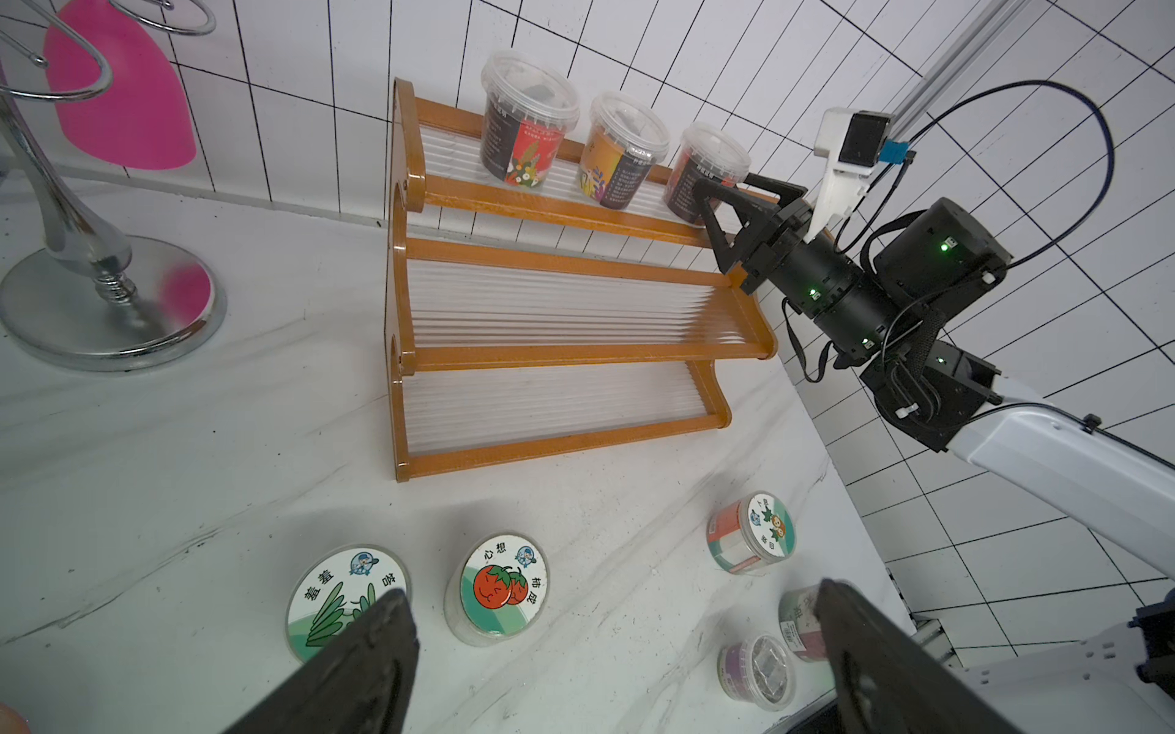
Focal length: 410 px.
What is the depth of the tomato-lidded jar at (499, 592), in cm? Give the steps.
Actual span ≈ 7.6 cm
Endpoints: (463, 563), (534, 620)
Span in pixels = √((534 - 463)² + (620 - 563)²) = 91 px
Depth = focal length · actual span / span in pixels = 410 · 7.6 / 91 = 34.2 cm
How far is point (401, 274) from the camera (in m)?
0.353
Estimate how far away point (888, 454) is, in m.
0.770
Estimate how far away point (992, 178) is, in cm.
64.5
